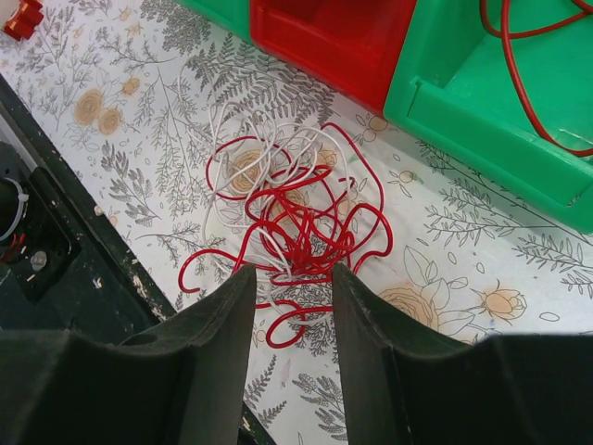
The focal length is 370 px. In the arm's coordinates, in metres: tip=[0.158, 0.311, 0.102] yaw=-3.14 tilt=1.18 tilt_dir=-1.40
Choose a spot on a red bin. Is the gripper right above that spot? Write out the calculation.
Red bin: pixel (309, 32)
Going straight down, the gripper lands at: (348, 292)
Error right in the picture ~ -0.005 m
Error up in the picture ~ 0.155 m
Picture right, in the arm's axes = (cos(yaw), sin(yaw)) = (cos(-3.14), sin(-3.14)) = (-1.000, -0.002)
Picture up, in the arm's axes = (-sin(yaw), cos(yaw)) = (0.002, -1.000)
Move = error right * picture right + error up * picture up = -0.005 * (-1.000, -0.002) + 0.155 * (0.002, -1.000) = (0.005, -0.155) m
Target = tip + move = (0.158, 0.311) + (0.005, -0.155) = (0.163, 0.156) m
Length of the move = sqrt(0.005**2 + (-0.155)**2) = 0.155 m
Lined up (within 0.02 m)? 0.155 >= 0.02, so no
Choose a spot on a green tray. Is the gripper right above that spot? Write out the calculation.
Green tray: pixel (451, 96)
Going straight down, the gripper lands at: (348, 292)
Error right in the picture ~ 0.070 m
Error up in the picture ~ 0.092 m
Picture right, in the arm's axes = (cos(yaw), sin(yaw)) = (cos(-3.14), sin(-3.14)) = (-1.000, -0.002)
Picture up, in the arm's axes = (-sin(yaw), cos(yaw)) = (0.002, -1.000)
Move = error right * picture right + error up * picture up = 0.070 * (-1.000, -0.002) + 0.092 * (0.002, -1.000) = (-0.070, -0.092) m
Target = tip + move = (0.158, 0.311) + (-0.070, -0.092) = (0.088, 0.219) m
Length of the move = sqrt((-0.070)**2 + (-0.092)**2) = 0.116 m
Lined up (within 0.02 m)? 0.116 >= 0.02, so no
